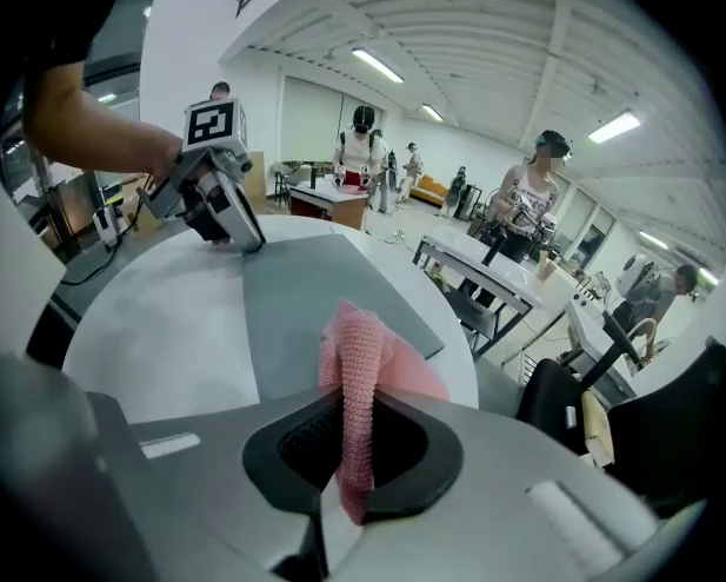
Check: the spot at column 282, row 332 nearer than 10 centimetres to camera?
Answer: No.
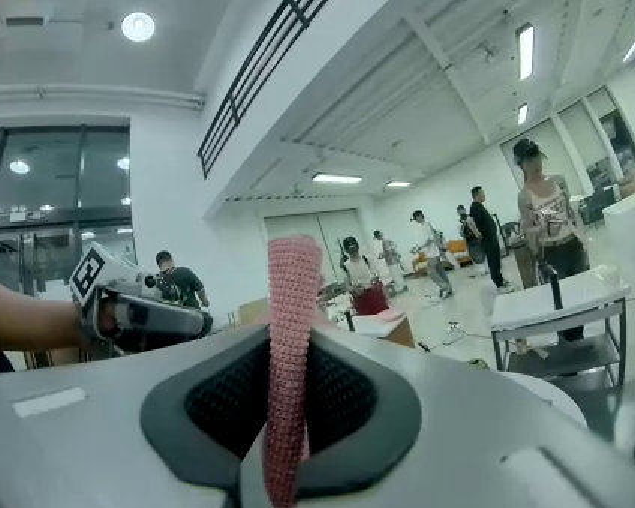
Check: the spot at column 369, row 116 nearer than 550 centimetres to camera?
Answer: Yes.
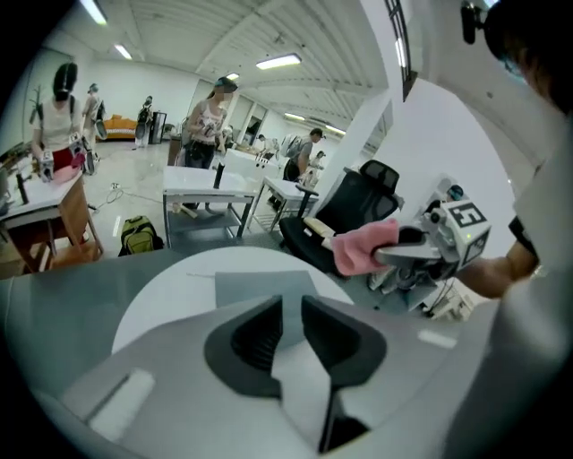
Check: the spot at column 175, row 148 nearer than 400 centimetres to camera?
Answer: Yes.
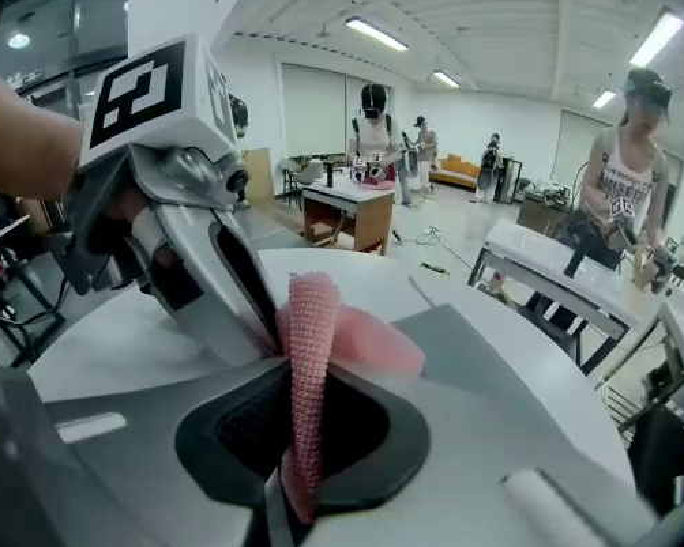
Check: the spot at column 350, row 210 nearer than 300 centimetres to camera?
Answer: Yes.
